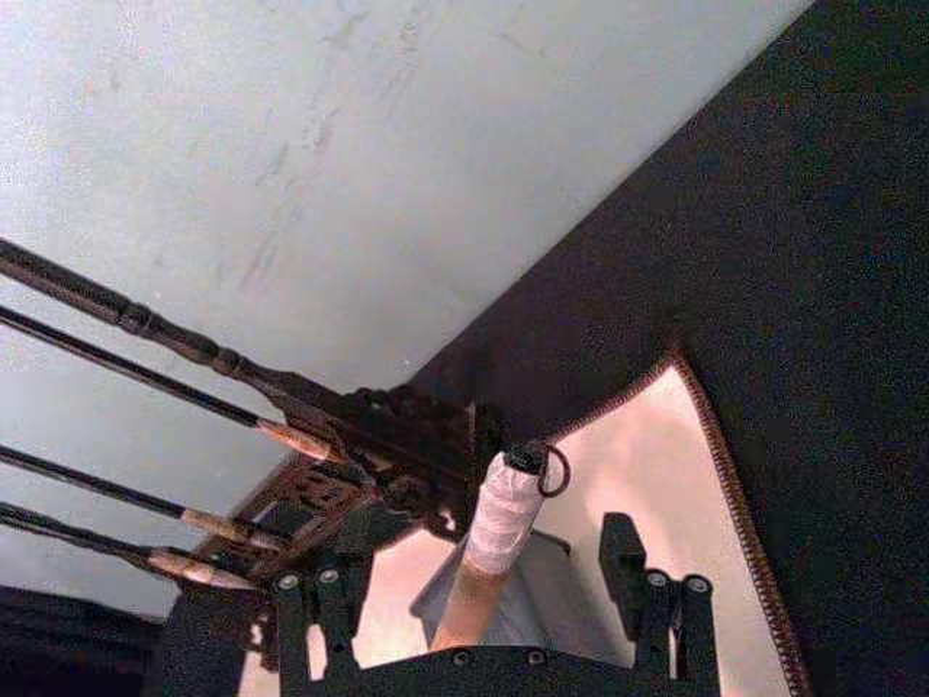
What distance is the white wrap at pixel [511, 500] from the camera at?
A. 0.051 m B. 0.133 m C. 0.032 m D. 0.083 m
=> B
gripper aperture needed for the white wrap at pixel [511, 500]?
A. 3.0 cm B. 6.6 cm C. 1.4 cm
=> C
